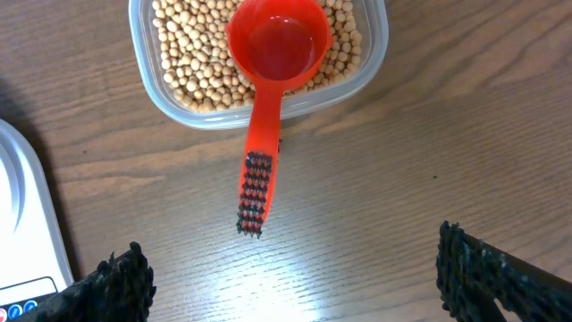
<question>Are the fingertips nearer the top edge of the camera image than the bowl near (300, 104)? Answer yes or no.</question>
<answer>No.</answer>
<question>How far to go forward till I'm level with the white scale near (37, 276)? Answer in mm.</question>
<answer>Along the gripper's pointing direction, the white scale near (37, 276) lies ahead of the fingertips by 105 mm.</answer>
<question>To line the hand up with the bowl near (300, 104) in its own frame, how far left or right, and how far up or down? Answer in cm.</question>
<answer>In the gripper's own frame, pointing the fingers straight at the bowl near (300, 104) calls for a shift of 1.1 cm right and 2.6 cm up.</answer>
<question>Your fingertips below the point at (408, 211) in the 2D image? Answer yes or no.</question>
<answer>Yes.</answer>
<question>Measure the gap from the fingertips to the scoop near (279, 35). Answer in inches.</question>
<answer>From the end effector fingertips to the scoop near (279, 35) it is 6.5 in.</answer>
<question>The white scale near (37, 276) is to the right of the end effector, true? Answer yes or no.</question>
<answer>no</answer>
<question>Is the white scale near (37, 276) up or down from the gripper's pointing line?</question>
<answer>In gripper coordinates, pointing straight at the white scale near (37, 276) requires the gripper to move down.</answer>
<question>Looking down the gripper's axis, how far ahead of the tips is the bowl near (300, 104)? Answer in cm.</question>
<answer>The remaining forward travel before the fingers are even with the bowl near (300, 104) is 11.2 cm.</answer>
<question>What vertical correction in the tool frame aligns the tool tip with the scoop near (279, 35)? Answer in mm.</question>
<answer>The up/down move of the end effector in its own frame that lines it up with the scoop near (279, 35) is 66 mm up.</answer>
